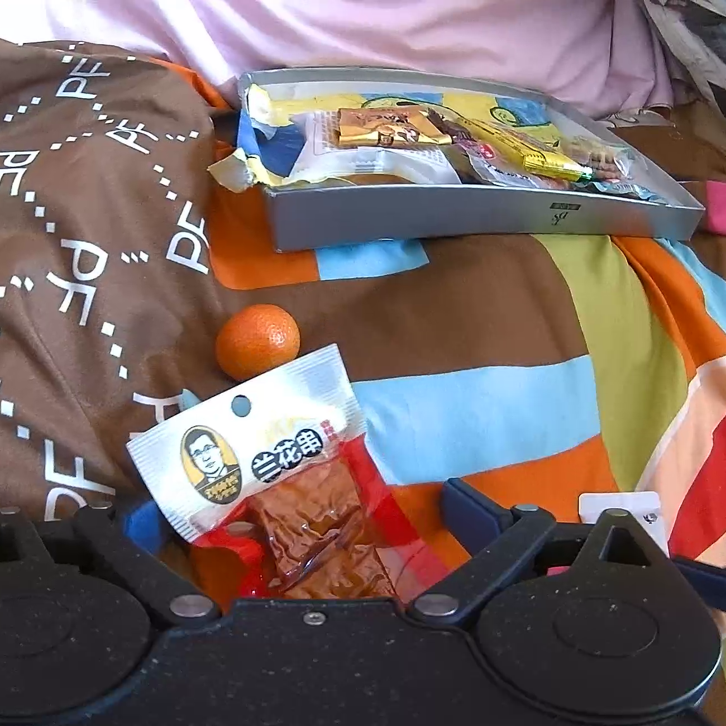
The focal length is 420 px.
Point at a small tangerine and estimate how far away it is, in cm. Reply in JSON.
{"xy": [257, 339], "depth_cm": 16.3}
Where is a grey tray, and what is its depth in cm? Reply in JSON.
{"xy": [477, 218], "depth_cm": 19.5}
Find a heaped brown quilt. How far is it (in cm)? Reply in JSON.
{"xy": [2, 222], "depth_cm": 12.6}
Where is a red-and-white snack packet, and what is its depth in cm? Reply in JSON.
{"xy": [253, 463], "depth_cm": 13.1}
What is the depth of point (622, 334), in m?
0.181
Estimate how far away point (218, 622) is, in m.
0.057
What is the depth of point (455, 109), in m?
0.329
